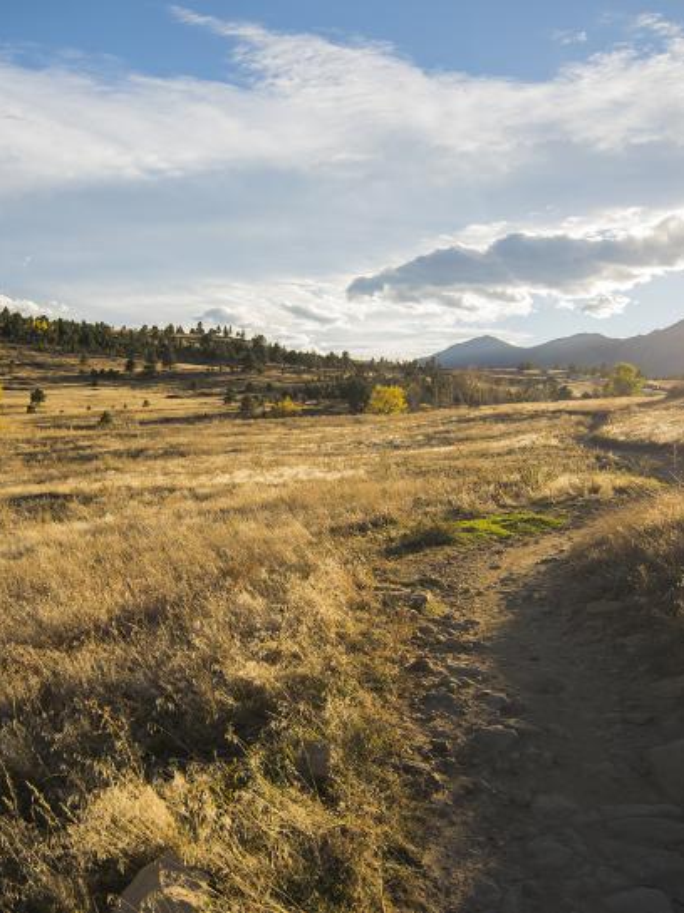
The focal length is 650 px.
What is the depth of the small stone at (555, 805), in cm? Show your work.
Edge pixels: (530, 806), (579, 806)
Actual size ≈ 34.1 cm
Size in pixels = 579 - 530 = 49 px
Distance = focal length * actual size / size in pixels = 650 * 34.1 / 49 = 452.3 cm
